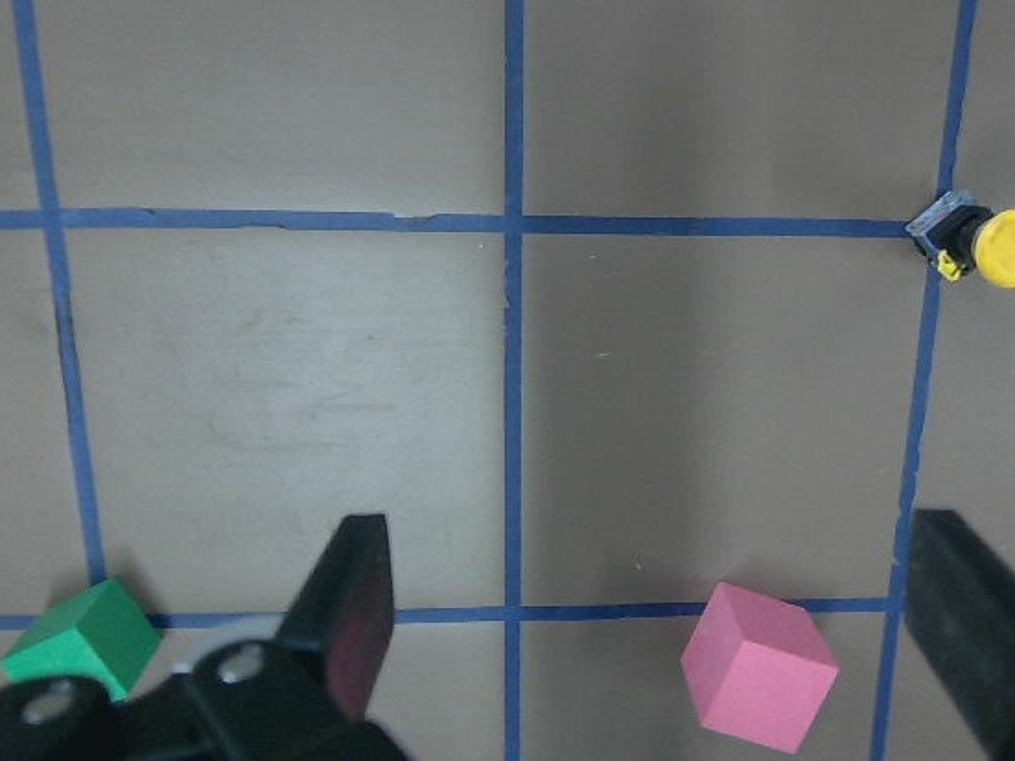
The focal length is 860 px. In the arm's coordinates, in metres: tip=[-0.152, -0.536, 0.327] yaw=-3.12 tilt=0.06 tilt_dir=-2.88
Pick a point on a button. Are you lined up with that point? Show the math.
Button: pixel (988, 240)
Spot straight below the gripper: (587, 273)
Error right in the picture ≈ 0.191 m
Error up in the picture ≈ 0.022 m
Picture right, in the arm's axes = (cos(yaw), sin(yaw)) = (cos(-3.12), sin(-3.12)) = (-1.000, -0.022)
Picture up, in the arm's axes = (-sin(yaw), cos(yaw)) = (0.022, -1.000)
Move = error right × picture right + error up × picture up = 0.191 × (-1.000, -0.022) + 0.022 × (0.022, -1.000) = (-0.191, -0.026) m
New position = tip + move = (-0.152, -0.536) + (-0.191, -0.026) = (-0.343, -0.562) m
Distance to move = √((-0.191)² + (-0.026)²) = 0.193 m
Lined up (within 0.02 m)? 0.193 ≥ 0.02, so no
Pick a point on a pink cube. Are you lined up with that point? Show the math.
Pink cube: pixel (761, 688)
Spot straight below the gripper: (587, 273)
Error right in the picture ≈ 0.091 m
Error up in the picture ≈ -0.227 m
Picture right, in the arm's axes = (cos(yaw), sin(yaw)) = (cos(-3.12), sin(-3.12)) = (-1.000, -0.022)
Picture up, in the arm's axes = (-sin(yaw), cos(yaw)) = (0.022, -1.000)
Move = error right × picture right + error up × picture up = 0.091 × (-1.000, -0.022) + (-0.227) × (0.022, -1.000) = (-0.096, 0.225) m
New position = tip + move = (-0.152, -0.536) + (-0.096, 0.225) = (-0.248, -0.311) m
Distance to move = √((-0.096)² + 0.225²) = 0.245 m
Lined up (within 0.02 m)? 0.245 ≥ 0.02, so no
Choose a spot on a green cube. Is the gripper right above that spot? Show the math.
Green cube: pixel (83, 642)
Spot straight below the gripper: (587, 273)
Error right in the picture ≈ -0.275 m
Error up in the picture ≈ -0.187 m
Picture right, in the arm's axes = (cos(yaw), sin(yaw)) = (cos(-3.12), sin(-3.12)) = (-1.000, -0.022)
Picture up, in the arm's axes = (-sin(yaw), cos(yaw)) = (0.022, -1.000)
Move = error right × picture right + error up × picture up = -0.275 × (-1.000, -0.022) + (-0.187) × (0.022, -1.000) = (0.271, 0.193) m
New position = tip + move = (-0.152, -0.536) + (0.271, 0.193) = (0.119, -0.343) m
Distance to move = √(0.271² + 0.193²) = 0.333 m
Lined up (within 0.02 m)? 0.333 ≥ 0.02, so no
